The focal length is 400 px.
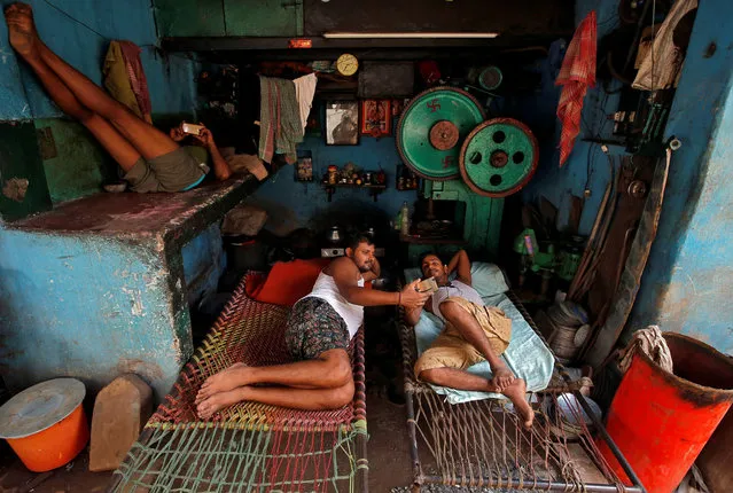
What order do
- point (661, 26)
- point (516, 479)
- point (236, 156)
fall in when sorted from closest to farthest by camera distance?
point (516, 479)
point (661, 26)
point (236, 156)

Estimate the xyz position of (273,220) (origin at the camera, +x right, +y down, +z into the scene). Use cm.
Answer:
(-145, -40, 627)

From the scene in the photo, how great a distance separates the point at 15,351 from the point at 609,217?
4496 millimetres

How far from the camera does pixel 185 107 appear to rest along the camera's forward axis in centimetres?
437

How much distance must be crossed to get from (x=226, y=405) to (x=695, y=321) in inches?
131

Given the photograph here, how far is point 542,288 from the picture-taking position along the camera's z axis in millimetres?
4305

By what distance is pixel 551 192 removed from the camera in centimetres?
473

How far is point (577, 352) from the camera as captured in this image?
357 centimetres

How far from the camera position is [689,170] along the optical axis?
2658 millimetres

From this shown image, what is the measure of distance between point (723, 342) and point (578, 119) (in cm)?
208

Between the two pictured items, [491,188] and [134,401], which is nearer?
[134,401]

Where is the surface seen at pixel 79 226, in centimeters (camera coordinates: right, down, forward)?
(-166, -12, 233)

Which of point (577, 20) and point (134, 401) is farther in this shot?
point (577, 20)

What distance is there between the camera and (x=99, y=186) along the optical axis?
3156 mm

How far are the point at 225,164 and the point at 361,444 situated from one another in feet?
9.03

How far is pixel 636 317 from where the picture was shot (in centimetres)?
312

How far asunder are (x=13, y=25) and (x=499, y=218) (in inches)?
176

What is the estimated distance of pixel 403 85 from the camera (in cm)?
465

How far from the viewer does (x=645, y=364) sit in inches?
101

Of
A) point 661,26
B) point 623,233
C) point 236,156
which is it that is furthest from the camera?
point 236,156

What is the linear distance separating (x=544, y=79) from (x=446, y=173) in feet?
6.07

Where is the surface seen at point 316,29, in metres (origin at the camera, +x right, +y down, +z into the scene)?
(-0.49, -2.11, 3.90)

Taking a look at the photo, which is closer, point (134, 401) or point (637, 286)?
point (134, 401)
